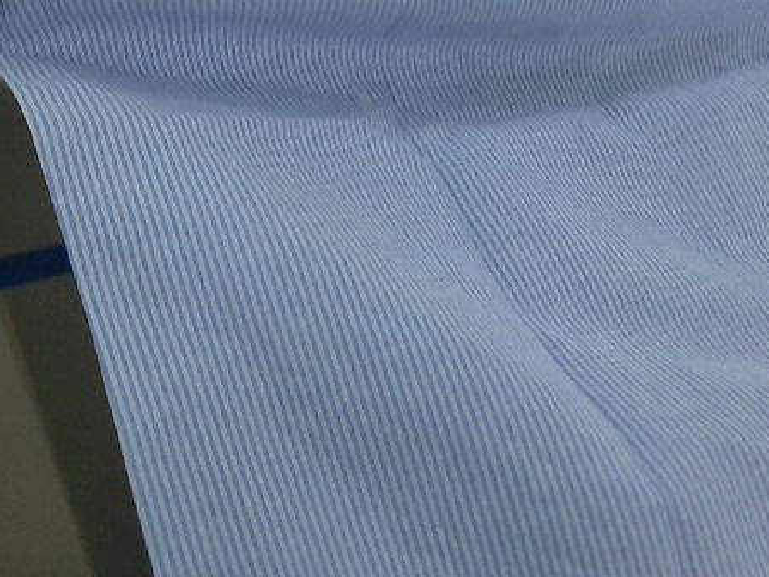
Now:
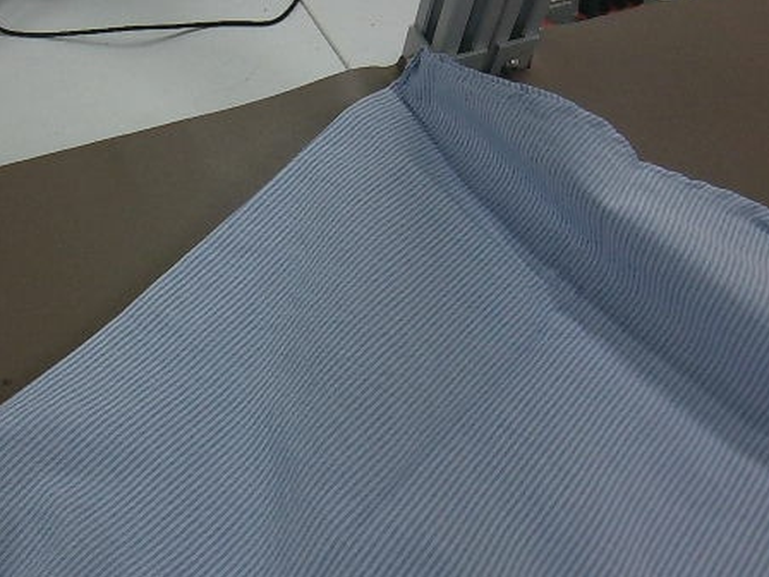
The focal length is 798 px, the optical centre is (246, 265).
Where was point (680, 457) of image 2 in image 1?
out of view
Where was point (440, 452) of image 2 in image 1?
out of view
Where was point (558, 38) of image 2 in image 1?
out of view
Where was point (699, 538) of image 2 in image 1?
out of view
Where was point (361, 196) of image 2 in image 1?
out of view
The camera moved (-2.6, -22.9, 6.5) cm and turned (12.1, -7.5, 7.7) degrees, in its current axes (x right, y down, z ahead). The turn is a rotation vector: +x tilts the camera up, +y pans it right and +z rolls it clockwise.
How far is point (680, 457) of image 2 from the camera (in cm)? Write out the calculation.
In image 1: out of view, so can't triangulate
Depth by eye ≈ 31.4 cm
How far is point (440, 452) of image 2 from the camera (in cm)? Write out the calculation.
In image 1: out of view, so can't triangulate
Depth by eye ≈ 31.1 cm
